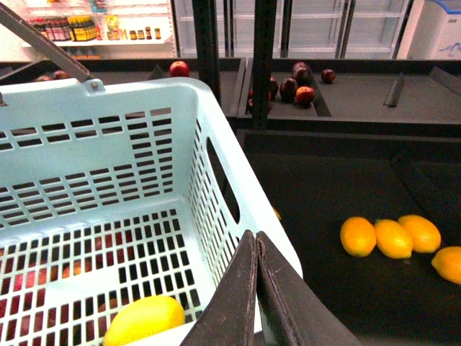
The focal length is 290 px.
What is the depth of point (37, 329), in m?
0.317
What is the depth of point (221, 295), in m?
0.068
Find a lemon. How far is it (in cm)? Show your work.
Location: (145, 318)
Edges: (107, 331), (180, 305)
Span in pixels = √((180 - 107)² + (331 - 305)²) = 77 px
Actual span ≈ 7.4 cm
Distance from the camera = focal length · actual span / span in pixels = 290 · 7.4 / 77 = 27.9 cm
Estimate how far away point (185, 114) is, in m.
0.340
